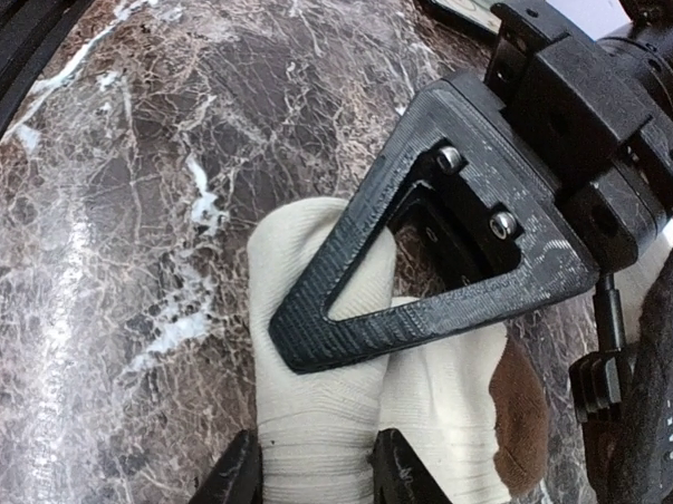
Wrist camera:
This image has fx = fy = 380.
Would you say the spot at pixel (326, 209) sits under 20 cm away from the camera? Yes.
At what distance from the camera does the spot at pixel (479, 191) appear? 8.3 cm.
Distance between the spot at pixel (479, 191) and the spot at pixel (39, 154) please 14.0 cm.
